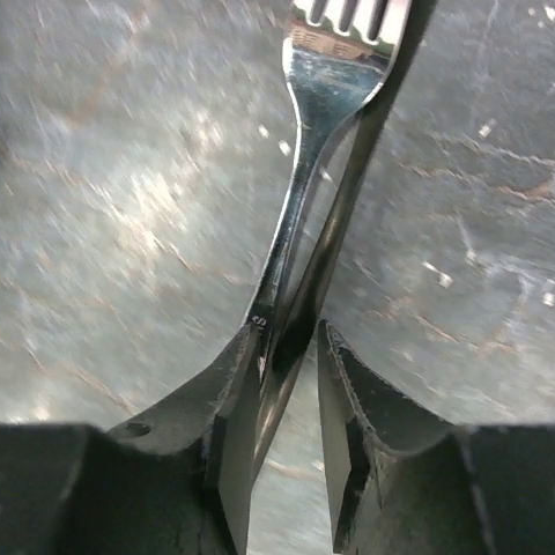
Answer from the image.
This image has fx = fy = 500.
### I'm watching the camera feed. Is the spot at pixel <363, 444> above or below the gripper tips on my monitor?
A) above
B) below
B)

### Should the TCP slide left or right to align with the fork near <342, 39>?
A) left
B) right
B)

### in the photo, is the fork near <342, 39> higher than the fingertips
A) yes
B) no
A)

